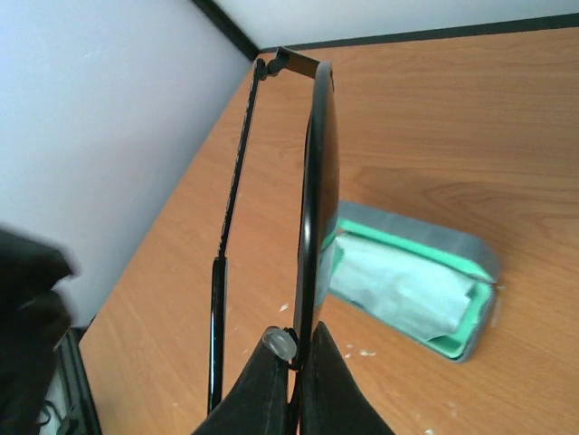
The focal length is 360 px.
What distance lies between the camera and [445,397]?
0.27 m

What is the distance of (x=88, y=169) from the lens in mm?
690

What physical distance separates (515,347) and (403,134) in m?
0.24

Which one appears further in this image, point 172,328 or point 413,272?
point 172,328

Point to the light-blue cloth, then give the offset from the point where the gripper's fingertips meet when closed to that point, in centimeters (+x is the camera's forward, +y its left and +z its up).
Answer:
(403, 280), offset (22.8, -10.4, -2.7)

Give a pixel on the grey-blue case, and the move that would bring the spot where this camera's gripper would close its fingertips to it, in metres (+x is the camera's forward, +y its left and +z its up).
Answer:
[424, 237], offset (0.153, -0.094, 0.017)

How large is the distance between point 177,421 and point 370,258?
1.046ft

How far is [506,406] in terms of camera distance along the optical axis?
0.800 feet

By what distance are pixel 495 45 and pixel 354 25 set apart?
0.25m

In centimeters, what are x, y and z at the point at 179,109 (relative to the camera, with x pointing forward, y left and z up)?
(75.8, 23.5, 22.8)

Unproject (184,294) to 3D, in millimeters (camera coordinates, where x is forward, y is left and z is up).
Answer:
(546, 162, -122)

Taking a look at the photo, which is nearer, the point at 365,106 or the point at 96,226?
the point at 365,106

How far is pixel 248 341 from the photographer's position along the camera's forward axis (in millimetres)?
423

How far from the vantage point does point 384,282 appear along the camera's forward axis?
0.34 metres

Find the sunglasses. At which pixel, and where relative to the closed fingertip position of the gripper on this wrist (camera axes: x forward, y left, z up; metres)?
[314,180], offset (-0.015, -0.004, 0.040)

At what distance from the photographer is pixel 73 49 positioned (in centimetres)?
62.3

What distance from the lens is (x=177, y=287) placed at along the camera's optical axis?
566mm

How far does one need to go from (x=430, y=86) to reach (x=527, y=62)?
3.83 inches

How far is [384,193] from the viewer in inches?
15.32

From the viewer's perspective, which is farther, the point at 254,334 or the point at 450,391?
the point at 254,334
